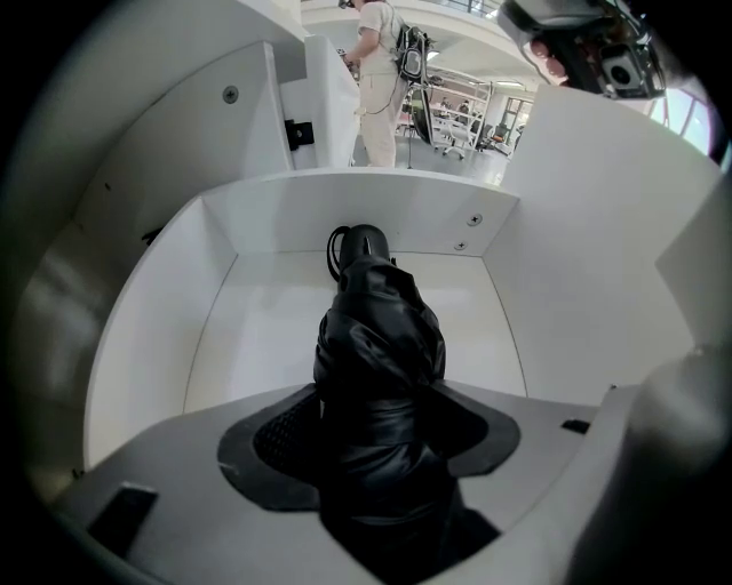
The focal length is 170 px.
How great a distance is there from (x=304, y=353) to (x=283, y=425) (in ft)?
0.221

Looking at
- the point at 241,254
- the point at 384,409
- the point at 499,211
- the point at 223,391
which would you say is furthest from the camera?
the point at 241,254

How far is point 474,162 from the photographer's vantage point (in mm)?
1996

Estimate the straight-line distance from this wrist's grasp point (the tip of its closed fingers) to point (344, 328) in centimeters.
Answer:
4.8

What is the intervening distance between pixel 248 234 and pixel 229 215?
28 millimetres

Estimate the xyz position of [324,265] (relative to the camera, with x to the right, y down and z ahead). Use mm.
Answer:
(-45, -28, 166)

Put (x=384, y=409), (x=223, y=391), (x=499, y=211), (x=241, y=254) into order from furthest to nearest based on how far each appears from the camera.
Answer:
1. (x=241, y=254)
2. (x=499, y=211)
3. (x=223, y=391)
4. (x=384, y=409)

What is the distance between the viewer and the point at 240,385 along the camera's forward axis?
11.0 cm

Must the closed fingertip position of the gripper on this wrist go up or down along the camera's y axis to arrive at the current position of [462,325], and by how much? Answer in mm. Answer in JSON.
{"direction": "up", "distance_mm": 26}

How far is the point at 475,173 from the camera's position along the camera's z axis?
179.1cm

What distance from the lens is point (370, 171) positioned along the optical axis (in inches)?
4.45

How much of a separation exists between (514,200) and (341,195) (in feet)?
0.502

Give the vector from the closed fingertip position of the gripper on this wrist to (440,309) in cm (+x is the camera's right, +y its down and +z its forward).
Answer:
(5.6, -4.0, 3.7)

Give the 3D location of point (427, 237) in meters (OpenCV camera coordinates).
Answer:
(0.056, -0.056, 0.159)

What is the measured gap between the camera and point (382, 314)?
87 millimetres

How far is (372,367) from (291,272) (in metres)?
0.128

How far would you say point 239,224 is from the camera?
5.49 inches

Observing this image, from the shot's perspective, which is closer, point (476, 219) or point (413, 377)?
point (413, 377)

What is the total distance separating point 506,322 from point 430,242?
0.357ft

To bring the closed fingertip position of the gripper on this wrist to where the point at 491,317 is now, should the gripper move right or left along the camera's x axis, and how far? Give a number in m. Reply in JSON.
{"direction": "right", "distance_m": 0.107}

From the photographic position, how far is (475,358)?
0.125m

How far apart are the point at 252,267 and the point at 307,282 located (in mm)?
70

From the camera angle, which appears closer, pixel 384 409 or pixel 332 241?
pixel 384 409

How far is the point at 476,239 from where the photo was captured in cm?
15.7

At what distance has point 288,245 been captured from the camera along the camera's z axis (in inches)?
6.53

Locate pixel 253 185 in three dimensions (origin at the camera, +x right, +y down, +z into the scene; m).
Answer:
(-0.096, -0.090, 0.113)
